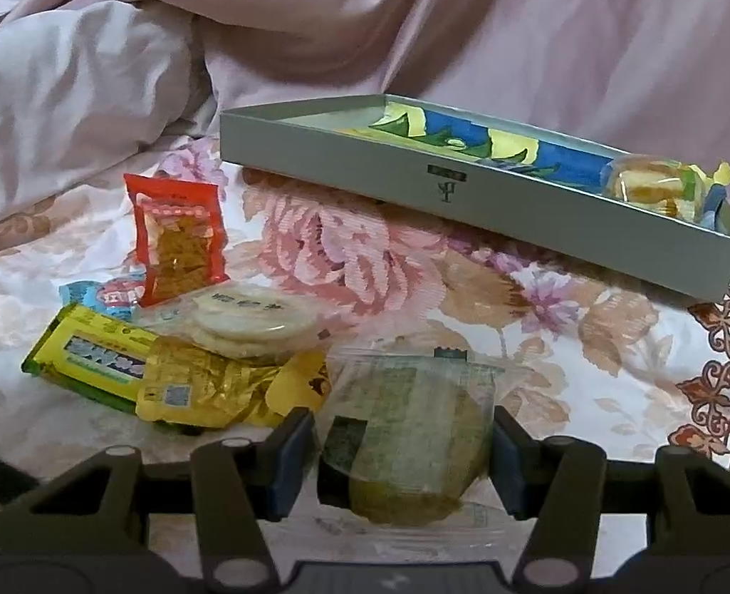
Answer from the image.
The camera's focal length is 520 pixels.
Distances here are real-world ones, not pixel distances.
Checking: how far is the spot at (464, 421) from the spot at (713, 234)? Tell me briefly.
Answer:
Straight line: 180 millimeters.
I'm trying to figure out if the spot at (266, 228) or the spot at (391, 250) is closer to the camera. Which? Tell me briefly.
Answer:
That would be the spot at (391, 250).
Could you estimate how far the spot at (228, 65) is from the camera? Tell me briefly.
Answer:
502 millimeters, roughly.
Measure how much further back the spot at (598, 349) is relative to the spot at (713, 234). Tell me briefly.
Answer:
61 millimeters more distance.
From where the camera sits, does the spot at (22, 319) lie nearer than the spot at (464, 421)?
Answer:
no
